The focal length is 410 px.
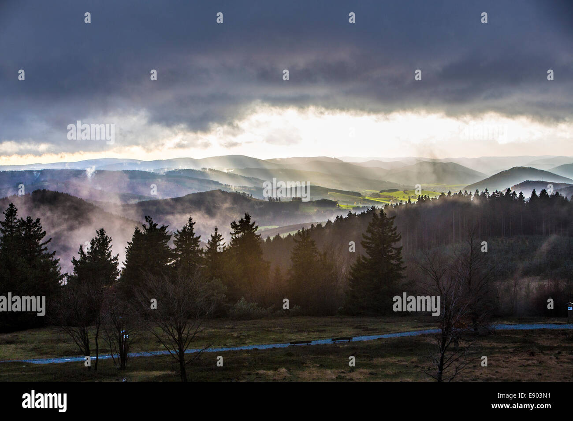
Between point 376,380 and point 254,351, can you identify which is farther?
point 254,351

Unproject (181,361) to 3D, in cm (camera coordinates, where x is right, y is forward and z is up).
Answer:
(-634, 2509, -917)

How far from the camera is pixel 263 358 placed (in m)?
36.8

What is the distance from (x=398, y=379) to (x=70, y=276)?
66.4m

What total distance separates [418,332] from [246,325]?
25649 millimetres

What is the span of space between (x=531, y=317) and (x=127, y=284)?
6913 centimetres

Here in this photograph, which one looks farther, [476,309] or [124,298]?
[124,298]

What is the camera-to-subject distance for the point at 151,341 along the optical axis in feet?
158

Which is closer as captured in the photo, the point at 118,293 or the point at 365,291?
the point at 118,293

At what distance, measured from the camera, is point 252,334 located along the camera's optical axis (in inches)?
2142

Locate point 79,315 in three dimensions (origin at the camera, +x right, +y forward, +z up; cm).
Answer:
(-1562, 3133, -795)

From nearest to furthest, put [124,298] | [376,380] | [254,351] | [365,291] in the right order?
[376,380] < [254,351] < [124,298] < [365,291]

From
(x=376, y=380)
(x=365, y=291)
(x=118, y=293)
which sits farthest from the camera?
(x=365, y=291)

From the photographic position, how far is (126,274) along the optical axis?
75.9m

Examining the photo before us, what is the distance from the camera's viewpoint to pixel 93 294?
33.7 meters

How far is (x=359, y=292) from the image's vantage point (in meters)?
76.2

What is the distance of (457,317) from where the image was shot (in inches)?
914

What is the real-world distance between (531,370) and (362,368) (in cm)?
1216

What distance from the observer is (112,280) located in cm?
7788

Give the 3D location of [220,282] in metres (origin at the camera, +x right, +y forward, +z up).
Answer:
(-12.08, 75.44, -13.05)

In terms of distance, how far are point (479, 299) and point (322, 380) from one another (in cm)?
2497

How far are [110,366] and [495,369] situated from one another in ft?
98.5

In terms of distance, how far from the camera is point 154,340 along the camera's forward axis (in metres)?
48.7
